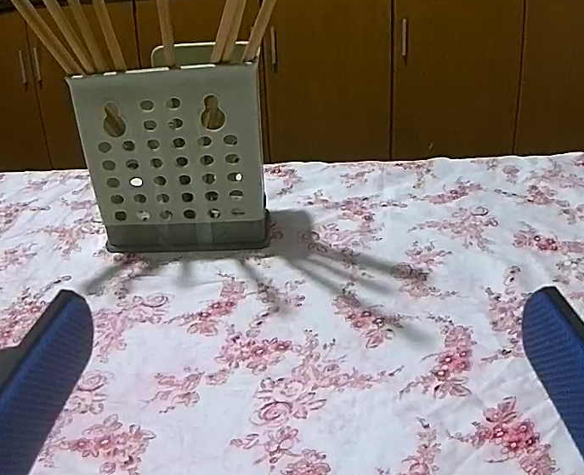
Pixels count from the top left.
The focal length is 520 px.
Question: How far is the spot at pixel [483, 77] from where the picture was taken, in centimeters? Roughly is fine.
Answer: About 148 centimeters

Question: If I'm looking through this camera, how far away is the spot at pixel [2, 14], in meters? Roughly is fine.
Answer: About 1.38 meters

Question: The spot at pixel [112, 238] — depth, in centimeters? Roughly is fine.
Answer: About 40 centimeters

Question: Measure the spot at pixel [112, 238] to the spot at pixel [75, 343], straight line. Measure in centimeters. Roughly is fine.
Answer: About 31 centimeters

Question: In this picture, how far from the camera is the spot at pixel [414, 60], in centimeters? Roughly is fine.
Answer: About 146 centimeters

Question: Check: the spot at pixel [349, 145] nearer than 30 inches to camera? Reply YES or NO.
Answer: NO

